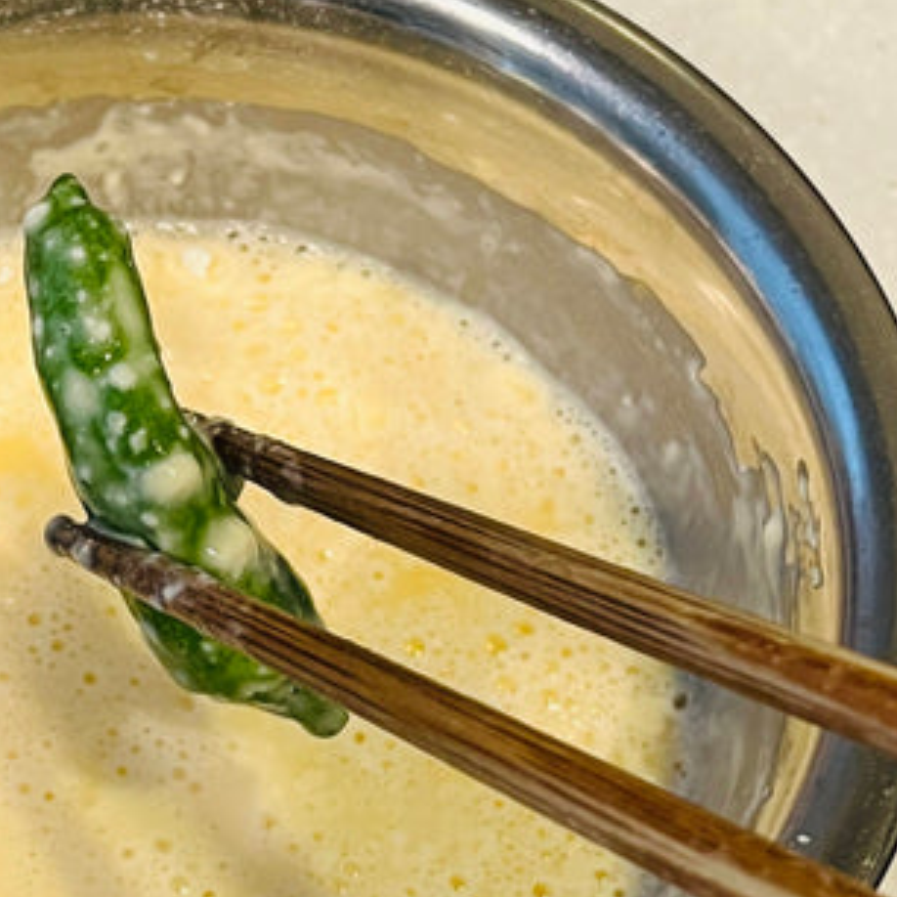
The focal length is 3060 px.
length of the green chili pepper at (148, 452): 0.073 metres
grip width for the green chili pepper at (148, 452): 0.016 metres
